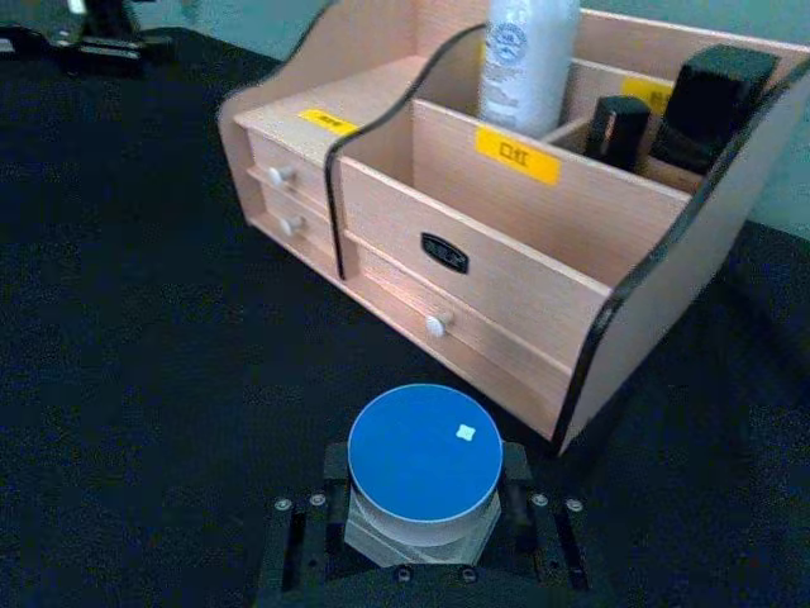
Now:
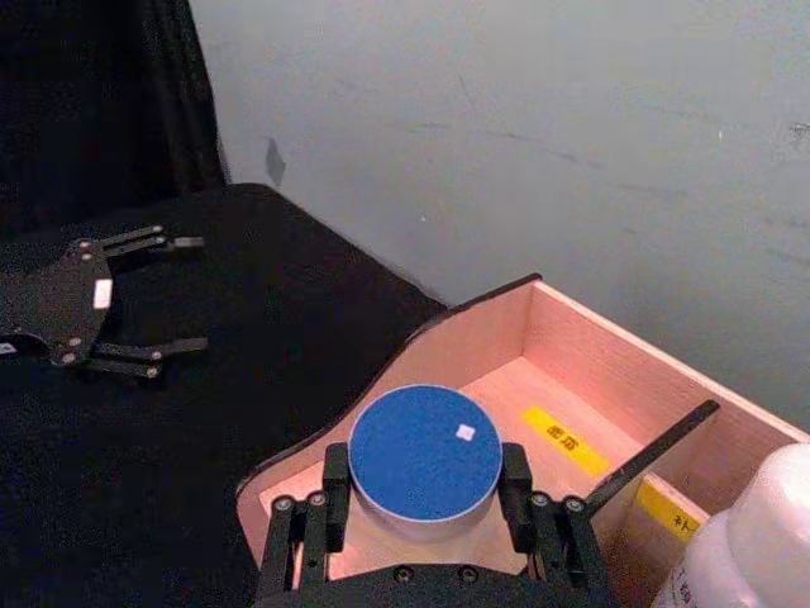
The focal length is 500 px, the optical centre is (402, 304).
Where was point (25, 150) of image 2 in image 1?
out of view
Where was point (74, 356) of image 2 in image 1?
[66, 42]
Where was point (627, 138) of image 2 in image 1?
out of view
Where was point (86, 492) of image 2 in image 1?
[85, 203]
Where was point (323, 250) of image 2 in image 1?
[248, 64]
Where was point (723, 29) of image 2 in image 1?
out of view
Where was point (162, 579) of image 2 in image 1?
[164, 232]
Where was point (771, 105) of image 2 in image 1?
out of view
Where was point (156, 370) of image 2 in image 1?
[136, 55]
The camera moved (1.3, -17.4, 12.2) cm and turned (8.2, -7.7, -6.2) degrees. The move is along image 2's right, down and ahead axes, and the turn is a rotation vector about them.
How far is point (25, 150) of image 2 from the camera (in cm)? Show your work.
In image 1: out of view, so can't triangulate
Estimated depth ≈ 73.2 cm
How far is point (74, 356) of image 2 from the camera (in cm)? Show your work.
In image 1: (66, 42)
Lens distortion: small
Without the rotation = (66, 42) rotated by (-8.2, 7.7, 6.2) degrees = (195, 115)
Shift in y = 115 - 356 = -241 px
Pixels from centre = 115 - 304 = -189 px
Depth = (focal length * move down - pixels from centre * move ahead) / shift = (500 * (-17.4) - (-189) * 12.2) / (-241) = (-8700 - (-2305.8)) / (-241) = -6394.2 / (-241) = 26.5 cm
